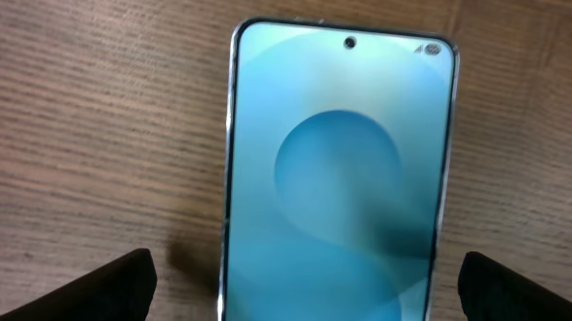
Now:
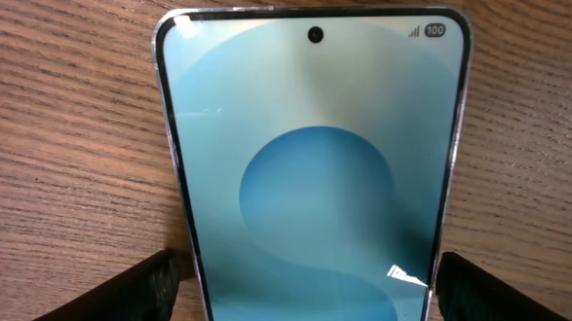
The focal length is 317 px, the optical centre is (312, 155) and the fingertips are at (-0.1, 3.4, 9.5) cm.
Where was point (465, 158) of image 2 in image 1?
[457, 181]
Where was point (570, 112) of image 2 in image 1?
[532, 138]
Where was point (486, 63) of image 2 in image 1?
[460, 106]
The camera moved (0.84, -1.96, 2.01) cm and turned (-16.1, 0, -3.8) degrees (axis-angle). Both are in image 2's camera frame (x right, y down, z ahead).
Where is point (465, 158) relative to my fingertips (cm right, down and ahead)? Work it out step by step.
Same point in image 1: (457, 181)
Lens distortion: small
With the camera's turn undone = (457, 181) rotated by (16.1, 0, 3.8) degrees = (460, 101)
Parallax in y = 101 − 158 = -57 px
Pixels from centre = 101 − 155 = -54 px
Depth = (focal length × move down − pixels from centre × move ahead) ÷ parallax = (317 × (-1.96) − (-54) × 2.01) ÷ (-57) = (-621.32 − (-108.54)) ÷ (-57) = -512.78 ÷ (-57) = 9.0 cm
Right of the camera = (x − centre x) × depth ÷ focal length = (465 − 312) × 9.0 ÷ 317 = 4.3 cm
Down from the camera = (y − centre y) × depth ÷ focal length = (158 − 155) × 9.0 ÷ 317 = 0.1 cm
Offset = (right, down, depth) − fingertips = (4.3, 0.1, 9.0) − (-0.1, 3.4, 9.5) = (4.4, -3.3, -0.5) cm
Would closing now pinch that exact spot? no
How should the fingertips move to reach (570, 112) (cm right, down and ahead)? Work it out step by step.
Same point in image 1: (532, 138)
Lens distortion: small
With the camera's turn undone = (532, 138) rotated by (16.1, 0, 3.8) degrees = (547, 61)
Parallax in y = 61 − 112 = -51 px
Pixels from centre = 61 − 155 = -94 px
Depth = (focal length × move down − pixels from centre × move ahead) ÷ parallax = (317 × (-1.96) − (-94) × 2.01) ÷ (-51) = (-621.32 − (-188.94)) ÷ (-51) = -432.38 ÷ (-51) = 8.5 cm
Right of the camera = (x − centre x) × depth ÷ focal length = (570 − 312) × 8.5 ÷ 317 = 6.9 cm
Down from the camera = (y − centre y) × depth ÷ focal length = (112 − 155) × 8.5 ÷ 317 = -1.2 cm
Offset = (right, down, depth) − fingertips = (6.9, -1.2, 8.5) − (-0.1, 3.4, 9.5) = (7.0, -4.6, -1.0) cm
Would closing now pinch that exact spot? no
